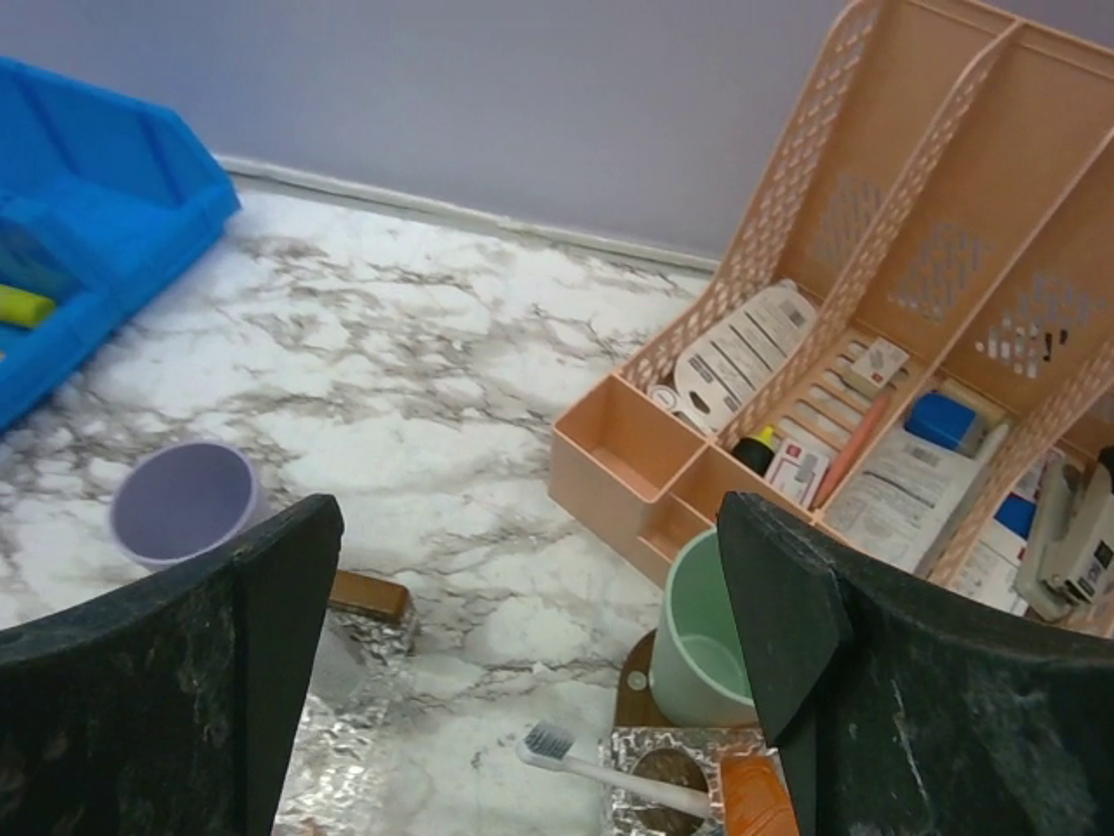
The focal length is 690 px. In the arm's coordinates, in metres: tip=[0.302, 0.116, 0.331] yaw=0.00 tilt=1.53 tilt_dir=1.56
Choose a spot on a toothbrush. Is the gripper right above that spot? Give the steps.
Toothbrush: pixel (547, 744)
Where the gripper would land: (522, 777)
Offset right in the image ~ 0.009 m
Offset up in the image ~ -0.015 m (measured in the arm's xy plane; from this camera angle, the point appears above the landing spot)
Image right, in the arm's axes = (cos(yaw), sin(yaw)) = (cos(0.00), sin(0.00)) = (1.000, 0.000)
Image up, in the arm's axes = (-sin(yaw), cos(yaw)) = (0.000, 1.000)
Move = offset right * image right + offset up * image up = 0.009 * (1.000, 0.000) + (-0.015) * (0.000, 1.000) = (0.009, -0.015) m
Target = tip + move = (0.302, 0.116) + (0.009, -0.015) = (0.311, 0.101) m
Distance to move = sqrt(0.009**2 + (-0.015)**2) = 0.017 m
Lined up (within 0.02 m)? 0.017 < 0.02, so yes
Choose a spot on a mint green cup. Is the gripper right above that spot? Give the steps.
Mint green cup: pixel (698, 674)
Where the gripper would land: (522, 777)
Offset right in the image ~ 0.074 m
Offset up in the image ~ 0.012 m
Image right, in the arm's axes = (cos(yaw), sin(yaw)) = (cos(0.00), sin(0.00)) = (1.000, 0.000)
Image up, in the arm's axes = (-sin(yaw), cos(yaw)) = (0.000, 1.000)
Move = offset right * image right + offset up * image up = 0.074 * (1.000, 0.000) + 0.012 * (0.000, 1.000) = (0.074, 0.012) m
Target = tip + move = (0.302, 0.116) + (0.074, 0.012) = (0.376, 0.128) m
Distance to move = sqrt(0.074**2 + 0.012**2) = 0.075 m
Lined up (within 0.02 m)? 0.075 >= 0.02, so no
